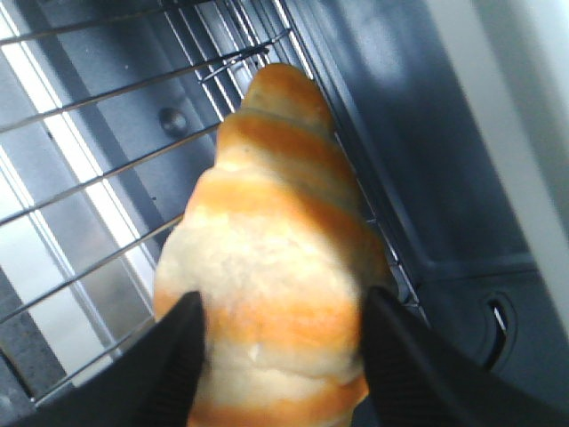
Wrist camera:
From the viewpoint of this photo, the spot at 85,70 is 0.181 m away.
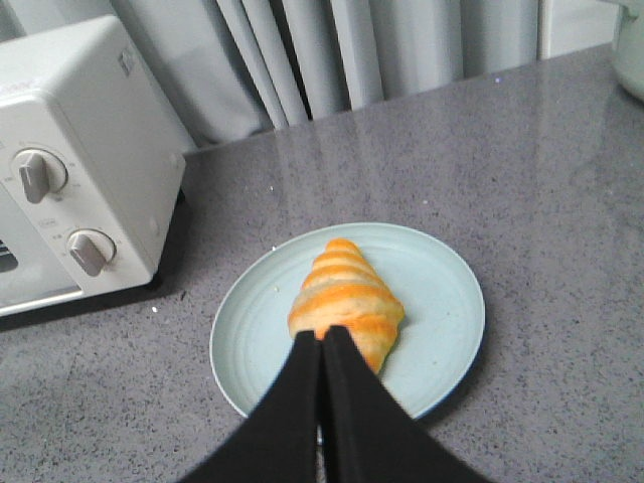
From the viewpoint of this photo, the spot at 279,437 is 0.071 m away.
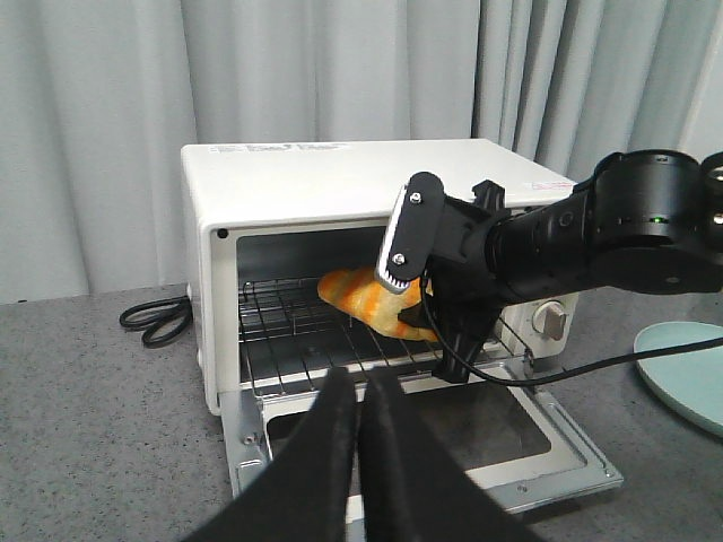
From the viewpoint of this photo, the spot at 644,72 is 0.835 m away.
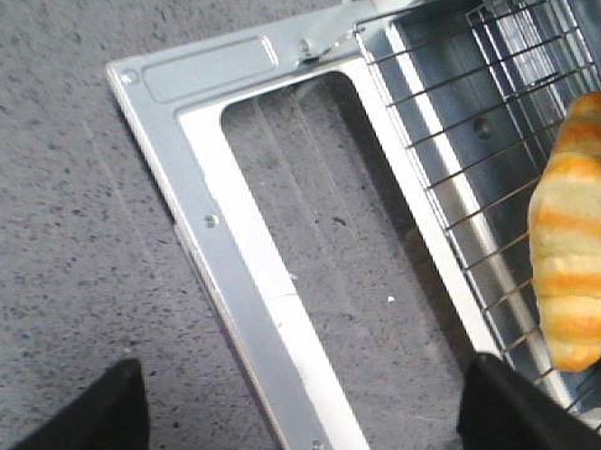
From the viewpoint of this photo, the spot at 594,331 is 0.297 m away.
